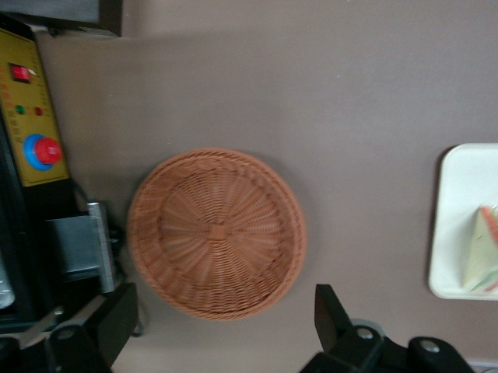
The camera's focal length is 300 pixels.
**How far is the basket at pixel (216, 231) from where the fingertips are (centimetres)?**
36.3 centimeters

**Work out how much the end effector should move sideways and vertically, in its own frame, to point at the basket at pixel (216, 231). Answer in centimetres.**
4.5 centimeters to the left; 7.7 centimeters down

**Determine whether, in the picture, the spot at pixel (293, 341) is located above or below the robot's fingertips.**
below

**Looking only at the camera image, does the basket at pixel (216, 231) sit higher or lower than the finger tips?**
higher

